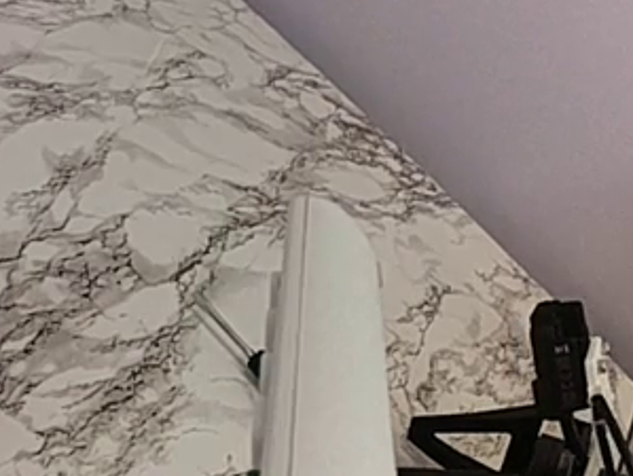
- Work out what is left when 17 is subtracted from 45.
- Subtracting 17 from 45 leaves 28.
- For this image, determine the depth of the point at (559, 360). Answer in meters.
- Depth: 0.312 meters.
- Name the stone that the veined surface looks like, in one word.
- Marble
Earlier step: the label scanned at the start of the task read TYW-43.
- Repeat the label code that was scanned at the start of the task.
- The scanned label code was TYW-43.
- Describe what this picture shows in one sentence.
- A long white object with a rounded end lies on a marble-patterned surface, with a thin metallic rod beside it and black mechanical parts at the lower right.
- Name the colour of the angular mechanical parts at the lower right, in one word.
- Black
